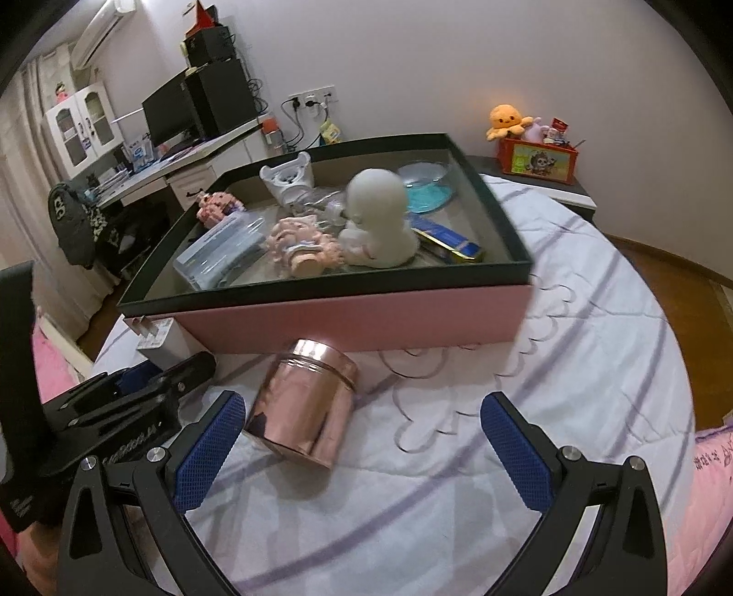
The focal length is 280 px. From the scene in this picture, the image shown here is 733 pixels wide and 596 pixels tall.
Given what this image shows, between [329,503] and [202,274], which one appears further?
[202,274]

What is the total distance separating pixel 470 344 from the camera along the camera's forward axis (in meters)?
0.153

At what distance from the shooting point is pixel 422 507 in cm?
10.4

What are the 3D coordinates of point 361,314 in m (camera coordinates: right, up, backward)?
(0.000, 0.000, -0.139)

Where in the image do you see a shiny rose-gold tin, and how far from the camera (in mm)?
(305, 404), 114 mm

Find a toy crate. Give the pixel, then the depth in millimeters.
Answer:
(536, 161), 829 millimeters

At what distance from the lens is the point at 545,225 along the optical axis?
0.209m

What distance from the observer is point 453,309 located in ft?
0.434

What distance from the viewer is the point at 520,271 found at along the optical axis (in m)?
0.114

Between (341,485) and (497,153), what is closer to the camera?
(341,485)

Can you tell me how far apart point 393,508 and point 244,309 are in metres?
0.124

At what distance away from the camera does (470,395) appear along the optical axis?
13.5cm

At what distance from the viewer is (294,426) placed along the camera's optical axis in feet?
0.354

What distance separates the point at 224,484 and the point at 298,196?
0.845ft

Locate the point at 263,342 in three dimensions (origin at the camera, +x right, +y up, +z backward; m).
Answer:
(-0.060, -0.017, -0.166)

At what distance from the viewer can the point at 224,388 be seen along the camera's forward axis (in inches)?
6.46

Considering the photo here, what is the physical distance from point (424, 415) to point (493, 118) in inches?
46.39

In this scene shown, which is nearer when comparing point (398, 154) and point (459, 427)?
point (459, 427)

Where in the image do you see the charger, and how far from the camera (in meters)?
(161,339), 0.136 meters

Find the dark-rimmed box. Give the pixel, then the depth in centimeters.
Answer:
(321, 289), 13.1 centimeters

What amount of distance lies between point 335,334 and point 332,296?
0.093 ft
